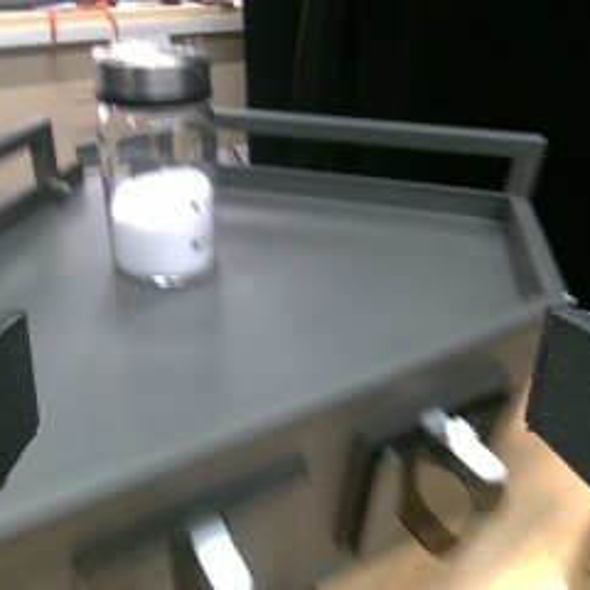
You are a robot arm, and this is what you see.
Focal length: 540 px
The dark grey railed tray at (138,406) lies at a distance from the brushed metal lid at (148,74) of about 157mm.
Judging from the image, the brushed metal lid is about 56mm long.
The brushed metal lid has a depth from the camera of 258mm.
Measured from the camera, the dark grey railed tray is 229mm away.
